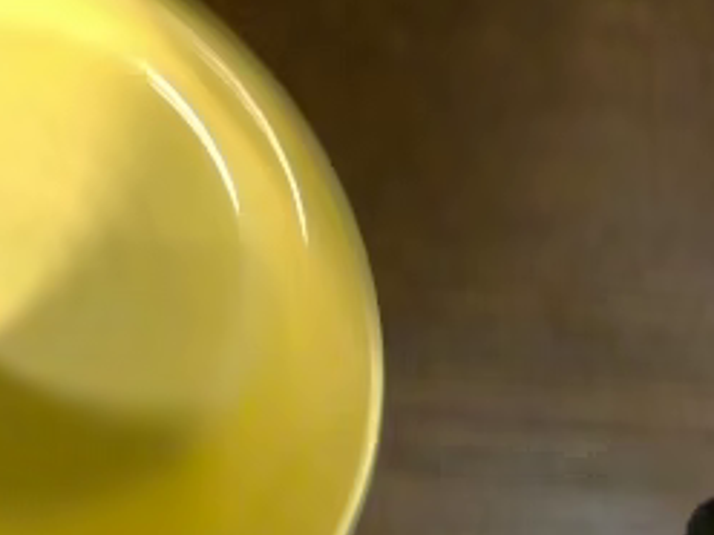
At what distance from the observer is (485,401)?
0.175 metres

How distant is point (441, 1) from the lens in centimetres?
15.2

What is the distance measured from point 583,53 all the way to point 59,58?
8.5 centimetres

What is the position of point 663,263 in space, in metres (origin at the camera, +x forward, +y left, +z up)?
(0.170, -0.052, 0.001)

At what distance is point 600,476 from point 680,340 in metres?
0.029

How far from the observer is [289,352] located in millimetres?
153

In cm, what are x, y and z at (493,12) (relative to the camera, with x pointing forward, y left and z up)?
(15.3, -2.2, 4.1)

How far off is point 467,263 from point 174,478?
64 mm

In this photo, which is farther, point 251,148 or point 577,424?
point 577,424

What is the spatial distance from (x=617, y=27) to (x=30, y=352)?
0.113 metres

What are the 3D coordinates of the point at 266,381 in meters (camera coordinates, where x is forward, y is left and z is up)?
(0.158, 0.016, -0.019)

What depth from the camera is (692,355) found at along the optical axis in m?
0.176

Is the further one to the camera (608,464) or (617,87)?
(608,464)

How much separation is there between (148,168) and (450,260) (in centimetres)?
5.4

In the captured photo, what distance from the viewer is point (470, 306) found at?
0.554 feet

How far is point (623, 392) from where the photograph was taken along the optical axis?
17.7 cm

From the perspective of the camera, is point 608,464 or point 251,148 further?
point 608,464

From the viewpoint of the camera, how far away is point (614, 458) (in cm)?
18.1

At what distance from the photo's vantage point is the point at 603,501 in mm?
184

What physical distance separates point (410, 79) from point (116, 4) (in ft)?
0.161

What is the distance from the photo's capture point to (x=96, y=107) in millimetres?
147
